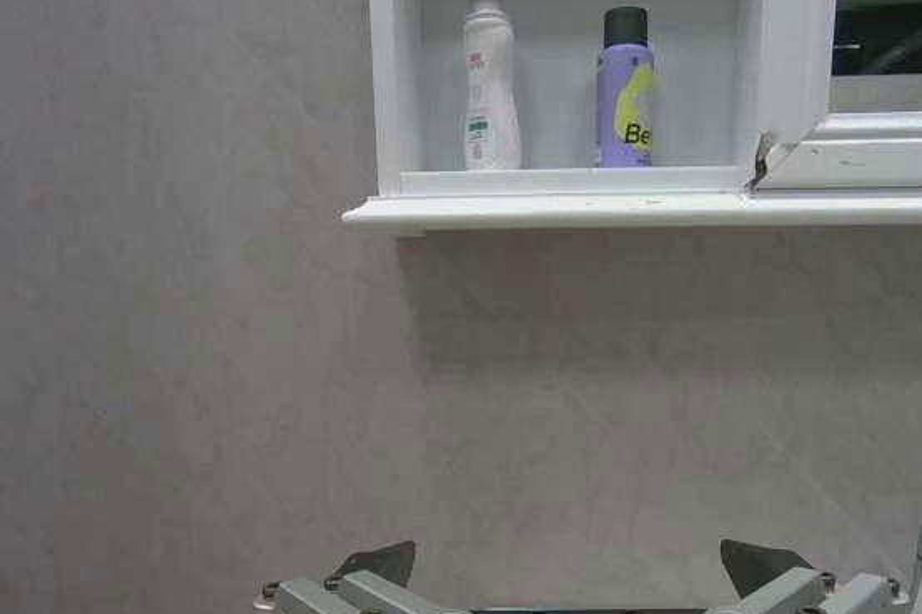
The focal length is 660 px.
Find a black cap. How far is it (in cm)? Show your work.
Position in the image: (626, 20)
Endpoints: (604, 27), (646, 27)
Apparent size = 646 - 604 = 42 px
Physical size ~ 3.1 cm
Distance from the camera = focal length * physical size / apparent size = 660 * 3.1 / 42 = 48.7 cm
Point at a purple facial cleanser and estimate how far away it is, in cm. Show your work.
Position in the image: (626, 60)
Endpoints: (597, 86), (652, 87)
Apparent size = sqrt((652 - 597)**2 + (87 - 86)**2) = 55 px
Physical size ~ 4.2 cm
Distance from the camera = focal length * physical size / apparent size = 660 * 4.2 / 55 = 50.4 cm
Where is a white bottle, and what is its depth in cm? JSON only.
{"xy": [493, 135], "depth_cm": 51.1}
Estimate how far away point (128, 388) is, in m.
0.663
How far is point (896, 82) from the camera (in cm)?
52.4
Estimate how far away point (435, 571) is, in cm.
67.1
